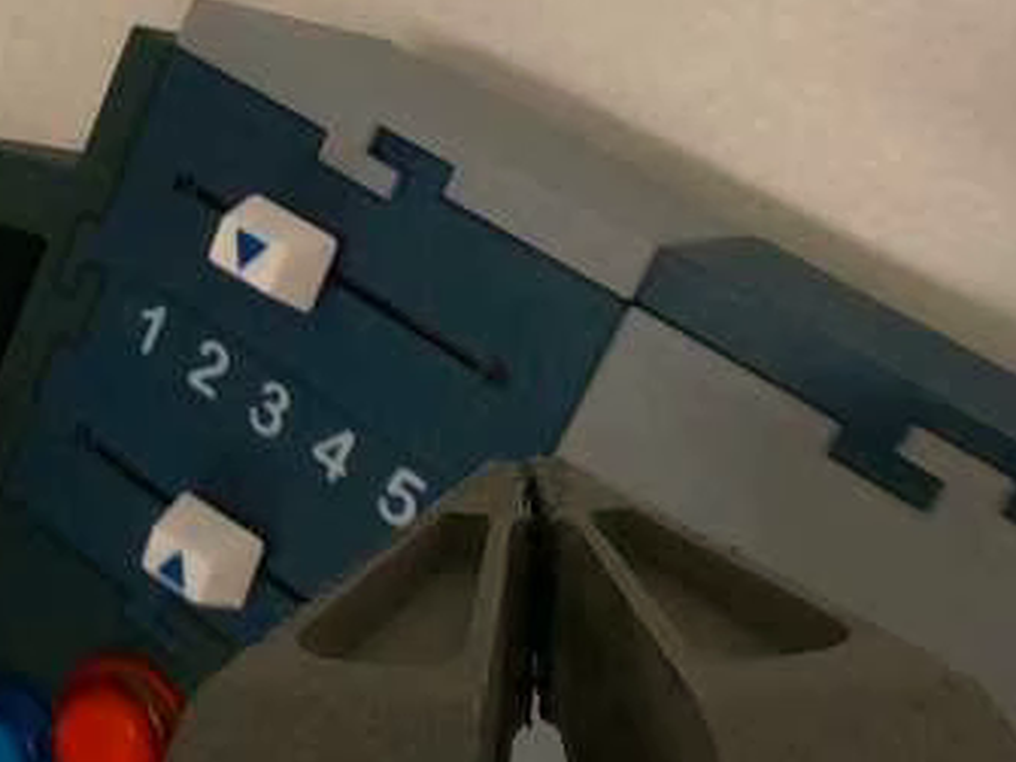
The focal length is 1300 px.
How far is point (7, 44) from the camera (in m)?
0.369
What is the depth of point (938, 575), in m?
0.188
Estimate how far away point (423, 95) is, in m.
0.246
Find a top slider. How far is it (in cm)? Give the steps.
Pixel: (274, 253)
Edges: (218, 222), (327, 276)
Span in pixels = sqrt((327 - 218)**2 + (276 - 222)**2) = 122 px
Physical span ~ 2.0 cm
Distance from the camera = focal length * physical span / span in pixels = 1300 * 2.0 / 122 = 21.3 cm
